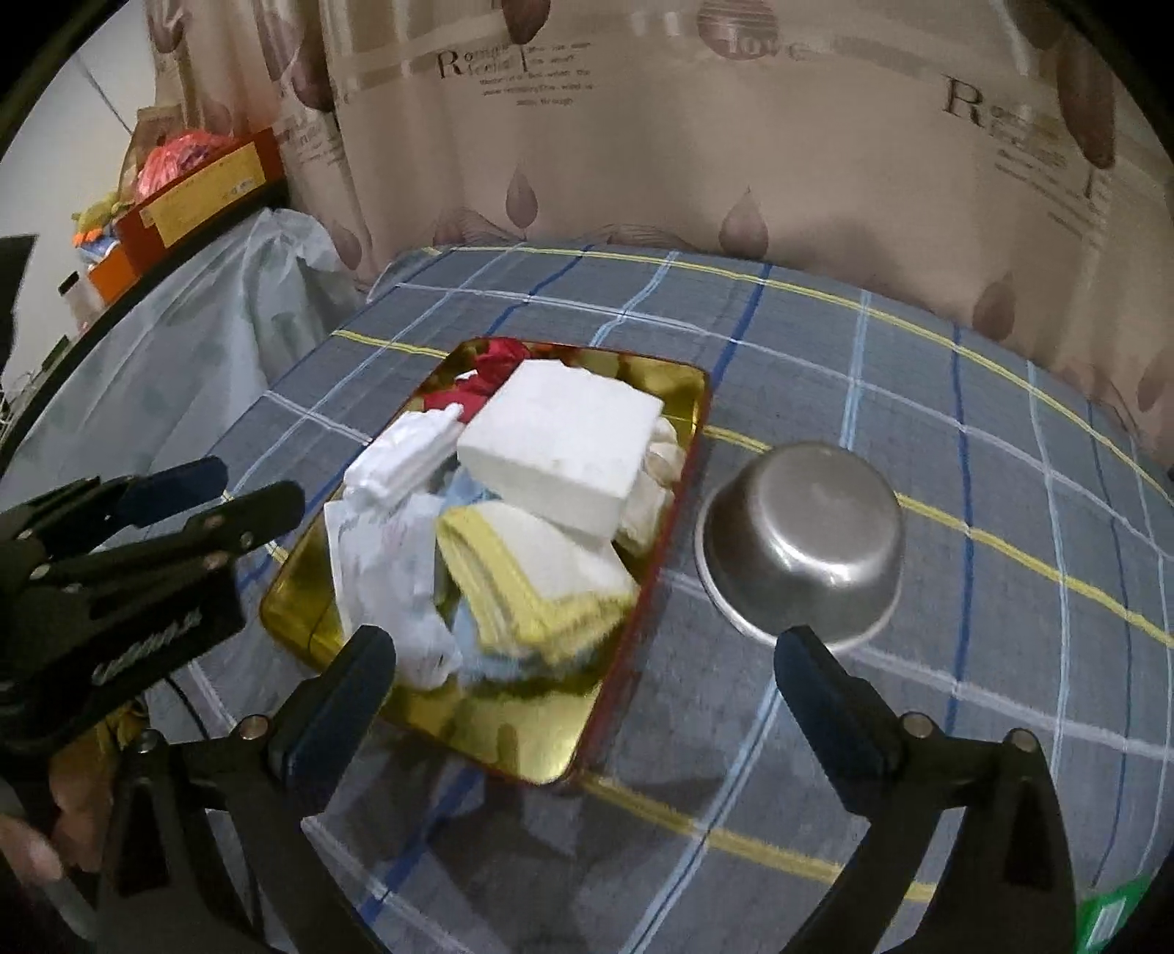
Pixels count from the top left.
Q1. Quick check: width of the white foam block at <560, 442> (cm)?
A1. about 7.0 centimeters

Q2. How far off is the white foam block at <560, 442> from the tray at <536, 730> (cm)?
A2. about 12.9 centimeters

